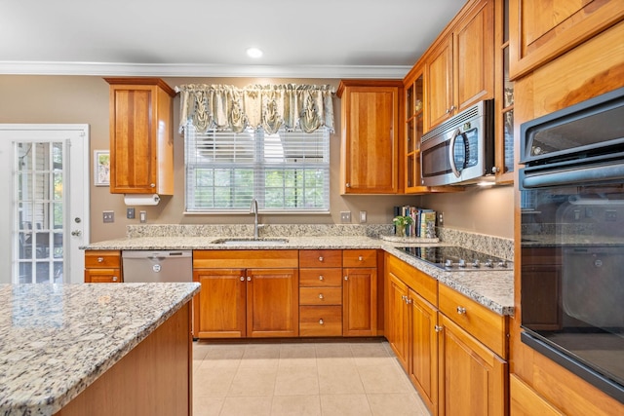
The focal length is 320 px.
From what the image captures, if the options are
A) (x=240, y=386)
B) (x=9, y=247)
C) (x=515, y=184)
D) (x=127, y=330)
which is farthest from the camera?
(x=9, y=247)

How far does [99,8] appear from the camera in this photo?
2324 millimetres

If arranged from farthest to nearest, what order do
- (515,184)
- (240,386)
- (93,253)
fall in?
(93,253) > (240,386) > (515,184)

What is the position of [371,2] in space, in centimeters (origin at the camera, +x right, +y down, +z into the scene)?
(43, -147, 228)

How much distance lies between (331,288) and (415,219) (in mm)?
1048

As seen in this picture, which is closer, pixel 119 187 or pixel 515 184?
pixel 515 184

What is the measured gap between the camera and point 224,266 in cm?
269

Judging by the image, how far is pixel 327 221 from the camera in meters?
3.36

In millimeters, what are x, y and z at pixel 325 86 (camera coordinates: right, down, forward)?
(132, -1225, 3205)

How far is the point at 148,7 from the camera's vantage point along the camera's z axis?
2.31 m

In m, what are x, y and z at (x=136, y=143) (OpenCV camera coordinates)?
(-1.61, -0.59, 2.92)

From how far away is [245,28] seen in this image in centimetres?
256

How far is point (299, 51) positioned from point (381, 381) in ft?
9.20

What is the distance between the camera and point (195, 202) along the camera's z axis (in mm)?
3336

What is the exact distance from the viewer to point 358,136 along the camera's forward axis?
3.00 m

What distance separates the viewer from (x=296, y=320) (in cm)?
273

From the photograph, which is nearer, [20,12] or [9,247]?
[20,12]

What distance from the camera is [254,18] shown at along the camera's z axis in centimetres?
244

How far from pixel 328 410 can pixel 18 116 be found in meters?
3.92

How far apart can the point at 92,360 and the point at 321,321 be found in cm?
225

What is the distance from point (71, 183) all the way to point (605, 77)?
3.96 meters

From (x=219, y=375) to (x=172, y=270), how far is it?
3.05 feet
